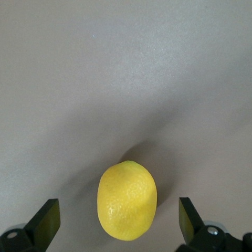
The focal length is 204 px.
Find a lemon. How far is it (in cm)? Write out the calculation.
Position in the image: (126, 200)
Endpoints: (127, 161), (127, 240)
Size in pixels = 240 - 161 = 79 px
Physical size ≈ 7.9 cm
Depth = focal length · physical size / size in pixels = 204 · 7.9 / 79 = 20.4 cm
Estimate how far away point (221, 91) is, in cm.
23.5
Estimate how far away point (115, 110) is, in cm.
23.7
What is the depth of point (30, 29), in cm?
22.3
